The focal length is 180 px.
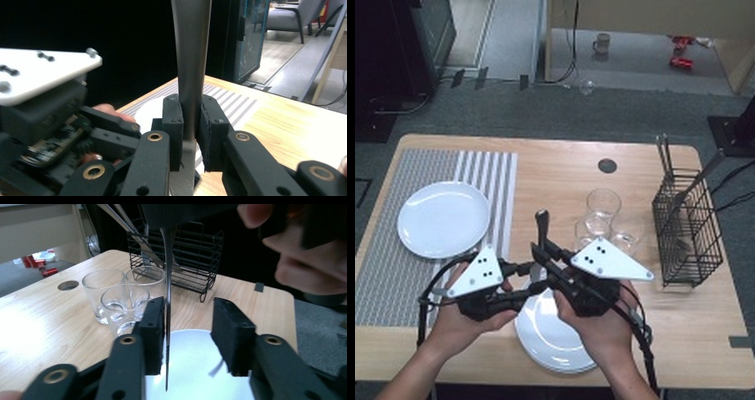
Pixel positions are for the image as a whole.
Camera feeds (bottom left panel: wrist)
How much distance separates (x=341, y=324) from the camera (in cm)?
137.4

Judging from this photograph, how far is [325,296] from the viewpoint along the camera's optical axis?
0.401ft

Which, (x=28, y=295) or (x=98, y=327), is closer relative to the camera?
(x=98, y=327)

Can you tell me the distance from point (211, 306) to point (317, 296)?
273 mm

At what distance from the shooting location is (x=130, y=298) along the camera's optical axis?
313 mm

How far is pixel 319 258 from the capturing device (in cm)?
10.6

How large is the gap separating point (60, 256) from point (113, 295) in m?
2.27

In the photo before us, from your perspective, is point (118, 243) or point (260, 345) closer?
point (260, 345)

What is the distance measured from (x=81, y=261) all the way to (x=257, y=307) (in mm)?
2045

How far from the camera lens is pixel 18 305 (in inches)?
14.94

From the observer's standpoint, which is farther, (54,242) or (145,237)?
(54,242)

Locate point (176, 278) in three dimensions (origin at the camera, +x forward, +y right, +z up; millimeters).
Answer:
(484, 11, 65)

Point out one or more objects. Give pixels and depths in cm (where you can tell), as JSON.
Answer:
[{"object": "knife", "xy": [168, 286]}, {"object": "plate", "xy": [196, 359], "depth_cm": 27.7}]

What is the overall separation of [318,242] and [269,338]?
0.204ft

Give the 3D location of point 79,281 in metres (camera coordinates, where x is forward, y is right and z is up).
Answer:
(0.466, -0.246, 0.052)

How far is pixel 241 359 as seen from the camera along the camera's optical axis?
0.08m

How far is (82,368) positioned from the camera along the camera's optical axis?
0.867 feet

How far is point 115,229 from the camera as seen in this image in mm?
1499
